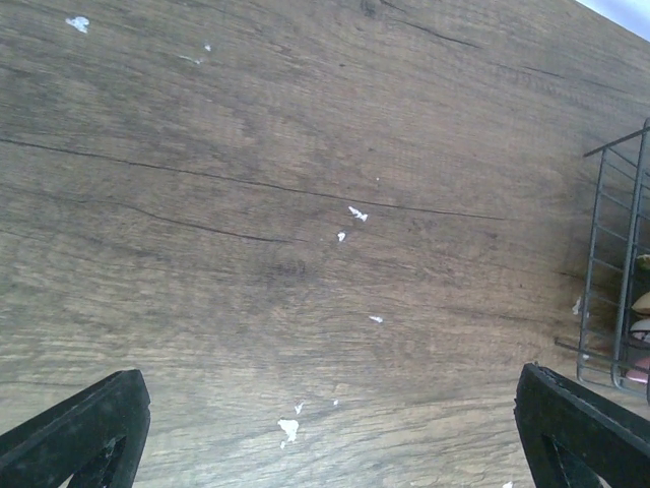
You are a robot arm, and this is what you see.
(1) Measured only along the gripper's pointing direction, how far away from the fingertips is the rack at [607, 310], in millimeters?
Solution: 241 millimeters
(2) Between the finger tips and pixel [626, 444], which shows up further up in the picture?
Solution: the finger tips
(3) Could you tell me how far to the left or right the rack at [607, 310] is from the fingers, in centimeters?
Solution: 26.2 centimeters to the right
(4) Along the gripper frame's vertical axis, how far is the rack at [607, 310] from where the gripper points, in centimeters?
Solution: 13.9 centimeters down
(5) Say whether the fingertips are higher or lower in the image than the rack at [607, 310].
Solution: lower
